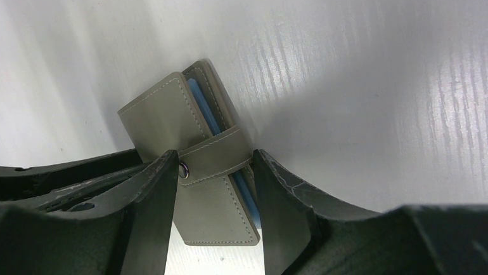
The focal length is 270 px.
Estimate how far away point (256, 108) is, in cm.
14.5
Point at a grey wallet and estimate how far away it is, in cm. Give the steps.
Location: (177, 119)
Edge pixels: (160, 81), (240, 244)
Size in the image = √((240 − 160)² + (244 − 81)²) = 182 px
Physical size ≈ 10.3 cm
Depth = focal length × physical size ÷ size in the image = 270 × 10.3 ÷ 182 = 15.3 cm
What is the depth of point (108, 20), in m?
0.187
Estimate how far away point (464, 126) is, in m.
0.100
